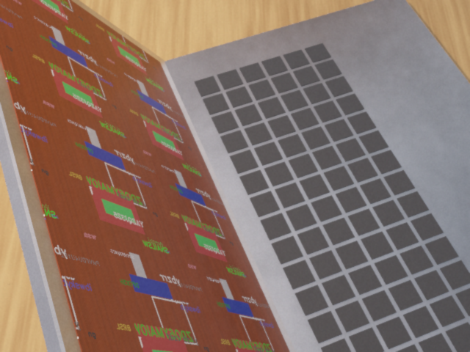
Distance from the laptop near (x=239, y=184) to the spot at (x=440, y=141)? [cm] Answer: The distance is about 15.3 centimeters.
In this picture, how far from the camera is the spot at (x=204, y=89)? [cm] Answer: Its depth is about 51.2 centimeters.
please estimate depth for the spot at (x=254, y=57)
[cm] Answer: I'd say 53.2 centimeters.
